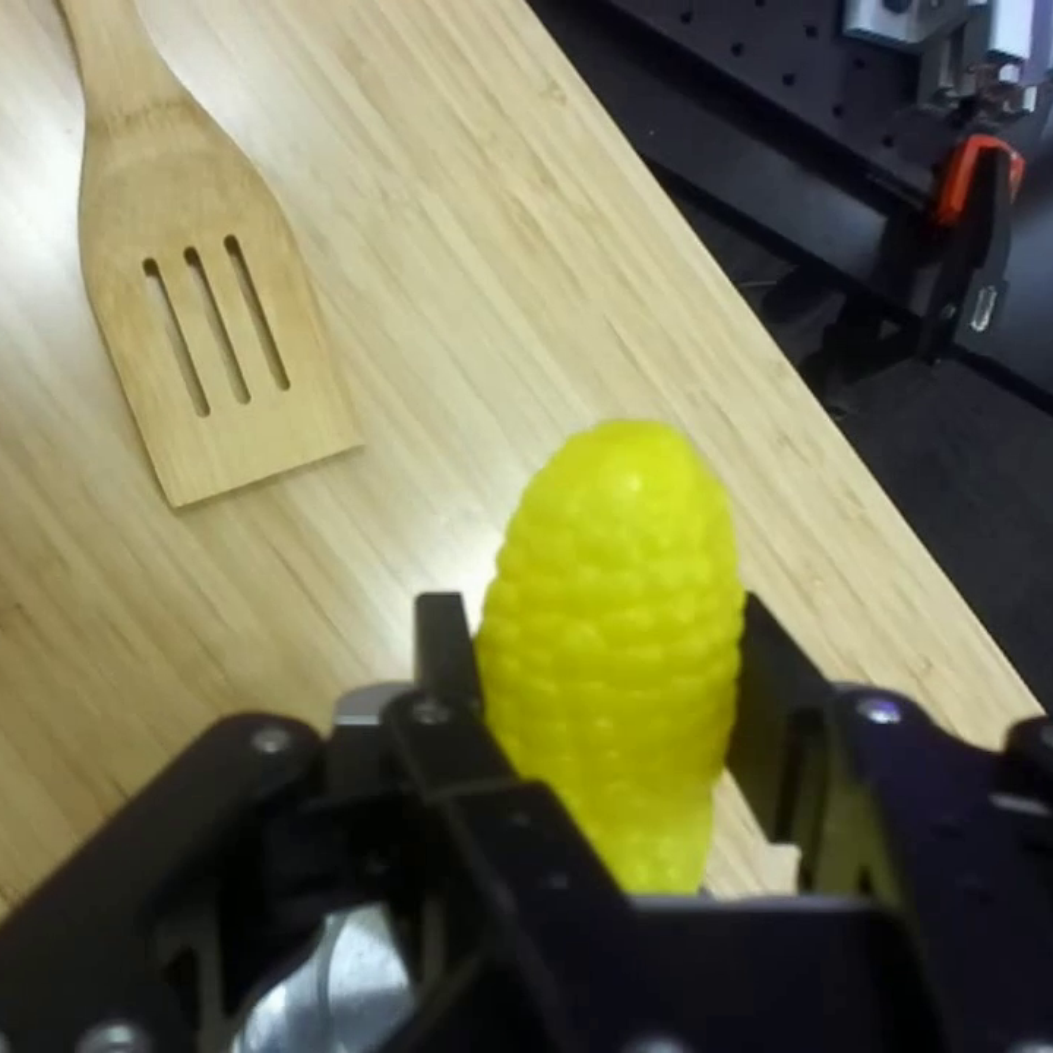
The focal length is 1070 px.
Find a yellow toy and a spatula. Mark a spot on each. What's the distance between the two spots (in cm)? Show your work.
Yellow toy: at (607, 641), depth ~ 14.3 cm
Spatula: at (204, 302), depth ~ 30.2 cm
Offset across the image ~ 11.5 cm
Depth offset = 30.2 - 14.3 = 15.9 cm
Straight-line distance = sqrt(offset across the image**2 + depth offset**2) = sqrt(11.5**2 + 15.9**2) = 19.6 cm
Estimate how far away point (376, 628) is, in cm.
30.2
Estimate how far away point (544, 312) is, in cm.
32.4
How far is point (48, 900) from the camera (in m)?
0.09
